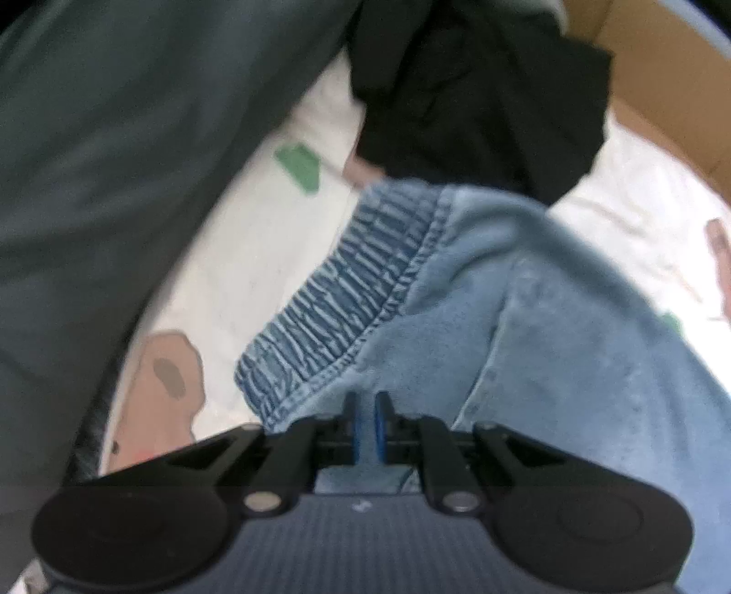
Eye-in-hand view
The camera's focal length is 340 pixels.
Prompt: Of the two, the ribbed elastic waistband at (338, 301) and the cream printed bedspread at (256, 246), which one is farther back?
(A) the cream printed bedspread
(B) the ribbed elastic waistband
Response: (A) the cream printed bedspread

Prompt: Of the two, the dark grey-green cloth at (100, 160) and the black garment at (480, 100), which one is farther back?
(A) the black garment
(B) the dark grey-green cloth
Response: (A) the black garment

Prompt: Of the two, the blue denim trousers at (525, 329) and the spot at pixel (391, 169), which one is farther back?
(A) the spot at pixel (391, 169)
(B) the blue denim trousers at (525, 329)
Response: (A) the spot at pixel (391, 169)

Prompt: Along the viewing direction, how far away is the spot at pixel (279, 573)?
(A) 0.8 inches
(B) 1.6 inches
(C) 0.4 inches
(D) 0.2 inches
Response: (B) 1.6 inches

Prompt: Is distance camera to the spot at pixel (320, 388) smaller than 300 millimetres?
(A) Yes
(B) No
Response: (A) Yes

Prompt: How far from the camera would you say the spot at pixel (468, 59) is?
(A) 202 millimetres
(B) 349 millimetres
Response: (A) 202 millimetres

